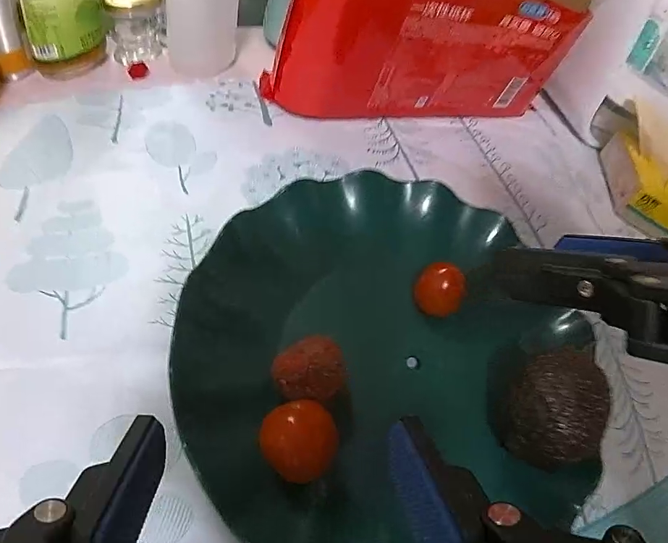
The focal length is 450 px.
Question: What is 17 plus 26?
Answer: 17 plus 26 is 43.

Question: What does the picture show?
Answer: Robot gripper jaws surround a wavy-edged dish holding several round fruits, on a table with a tree-patterned cloth and various containers behind.

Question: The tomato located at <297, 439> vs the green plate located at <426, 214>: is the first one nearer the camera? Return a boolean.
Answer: true

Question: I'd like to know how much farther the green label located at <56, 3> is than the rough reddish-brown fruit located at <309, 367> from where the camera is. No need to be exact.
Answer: approx. 8 centimetres

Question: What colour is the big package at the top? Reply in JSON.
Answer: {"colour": "red"}

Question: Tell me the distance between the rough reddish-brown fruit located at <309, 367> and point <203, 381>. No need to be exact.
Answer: approx. 5 centimetres

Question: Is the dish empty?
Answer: No, it has several round fruits in it.

